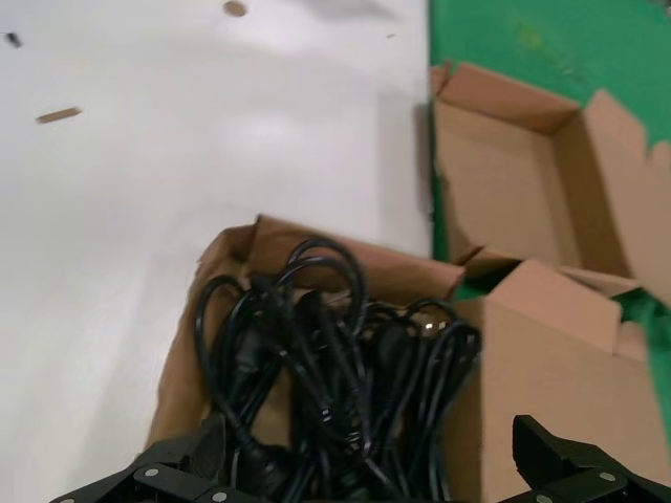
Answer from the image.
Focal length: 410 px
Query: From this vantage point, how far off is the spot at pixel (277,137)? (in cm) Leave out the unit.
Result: 41.9
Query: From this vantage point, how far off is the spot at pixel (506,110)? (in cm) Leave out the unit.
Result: 51.2
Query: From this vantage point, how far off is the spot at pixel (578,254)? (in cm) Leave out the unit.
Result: 46.5
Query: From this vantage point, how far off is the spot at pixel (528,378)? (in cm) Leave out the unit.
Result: 34.5
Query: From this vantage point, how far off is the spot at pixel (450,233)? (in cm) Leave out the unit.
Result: 37.8
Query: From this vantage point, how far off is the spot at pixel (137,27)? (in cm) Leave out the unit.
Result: 43.0
